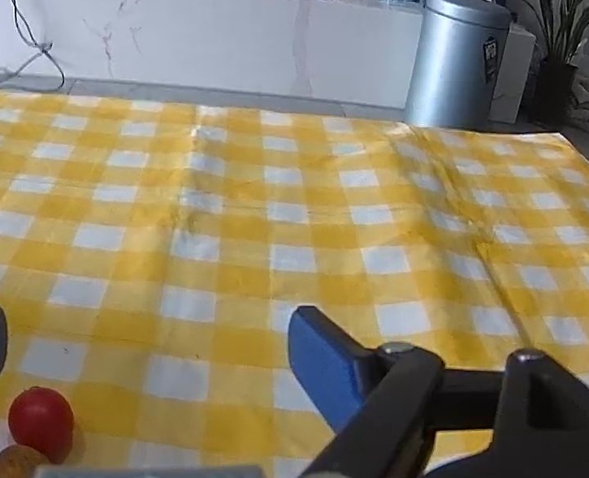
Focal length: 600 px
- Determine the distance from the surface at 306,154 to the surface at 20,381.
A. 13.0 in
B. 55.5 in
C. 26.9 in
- A.
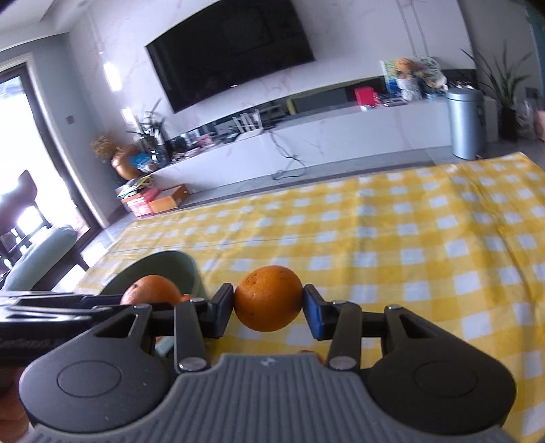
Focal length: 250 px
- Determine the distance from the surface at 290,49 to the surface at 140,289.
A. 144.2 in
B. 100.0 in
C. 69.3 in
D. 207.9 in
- C.
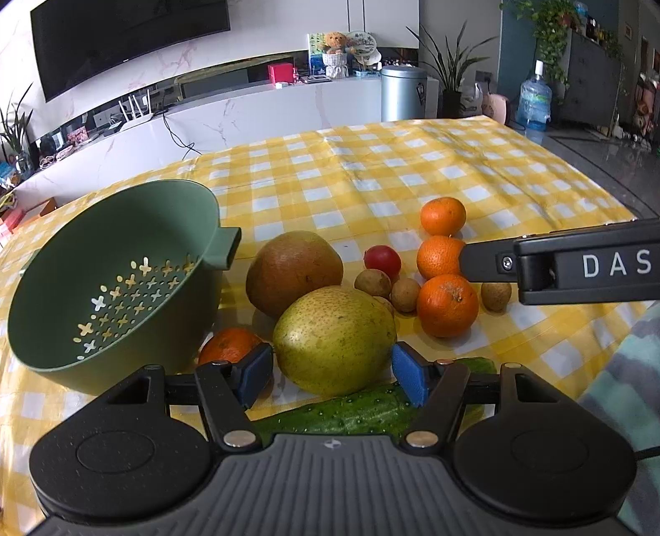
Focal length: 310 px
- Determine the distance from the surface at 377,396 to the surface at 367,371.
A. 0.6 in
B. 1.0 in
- A.
